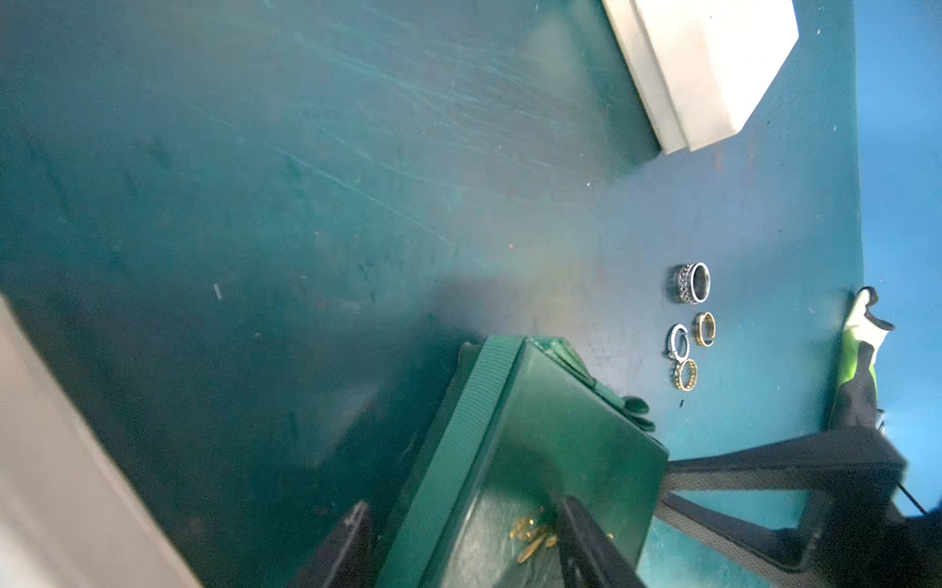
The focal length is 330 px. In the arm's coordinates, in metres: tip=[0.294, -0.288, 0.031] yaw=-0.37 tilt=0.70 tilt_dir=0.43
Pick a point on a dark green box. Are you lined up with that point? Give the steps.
Dark green box: pixel (536, 432)
Going straight down, the gripper lands at: (467, 496)
Gap right in the image ~ 0.014 m
Gap up in the image ~ 0.018 m
Image right, in the arm's axes = (cos(yaw), sin(yaw)) = (cos(-0.37), sin(-0.37)) = (0.932, -0.362)
Image up, in the arm's axes = (-sin(yaw), cos(yaw)) = (0.362, 0.932)
Move = gap right * image right + gap up * image up = 0.014 * (0.932, -0.362) + 0.018 * (0.362, 0.932) = (0.020, 0.012) m
New position = tip + move = (0.294, -0.288) + (0.020, 0.012) = (0.314, -0.276) m
Distance to move = sqrt(0.020**2 + 0.012**2) = 0.023 m
Lined up (within 0.02 m)? 0.023 >= 0.02, so no
